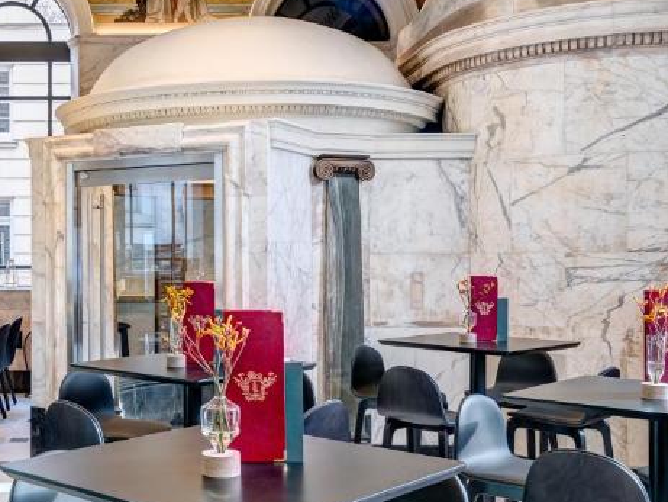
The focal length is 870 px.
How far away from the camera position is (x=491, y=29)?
6.47m

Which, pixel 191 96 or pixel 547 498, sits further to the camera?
pixel 191 96

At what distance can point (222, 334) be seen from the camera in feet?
8.08

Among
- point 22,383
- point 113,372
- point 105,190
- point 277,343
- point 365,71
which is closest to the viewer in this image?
point 277,343

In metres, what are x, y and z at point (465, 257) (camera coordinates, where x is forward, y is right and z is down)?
(6.71, 0.94, 0.05)

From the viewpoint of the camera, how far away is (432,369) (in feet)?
21.4

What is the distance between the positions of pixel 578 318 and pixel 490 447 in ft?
9.38

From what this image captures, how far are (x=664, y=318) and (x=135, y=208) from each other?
3.48 metres

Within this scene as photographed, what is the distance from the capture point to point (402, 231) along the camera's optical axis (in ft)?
21.6

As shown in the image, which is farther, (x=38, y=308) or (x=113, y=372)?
(x=38, y=308)

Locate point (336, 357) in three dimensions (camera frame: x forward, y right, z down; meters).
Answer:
(6.28, 0.00, 0.75)

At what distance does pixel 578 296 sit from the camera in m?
6.30

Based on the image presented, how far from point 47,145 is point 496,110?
10.7 ft

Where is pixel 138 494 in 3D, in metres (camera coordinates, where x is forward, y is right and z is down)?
(2.12, -0.49, 0.60)

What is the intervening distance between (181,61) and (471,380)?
10.6ft

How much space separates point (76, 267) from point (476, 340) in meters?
2.79

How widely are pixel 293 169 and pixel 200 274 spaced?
954 mm

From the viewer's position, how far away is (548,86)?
6.33 meters

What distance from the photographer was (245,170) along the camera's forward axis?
551 cm

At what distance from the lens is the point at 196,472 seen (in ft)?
7.85

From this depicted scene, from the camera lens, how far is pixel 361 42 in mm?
7496

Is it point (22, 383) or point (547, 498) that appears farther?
point (22, 383)

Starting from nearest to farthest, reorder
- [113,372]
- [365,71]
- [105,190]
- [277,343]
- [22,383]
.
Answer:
[277,343] → [113,372] → [105,190] → [365,71] → [22,383]
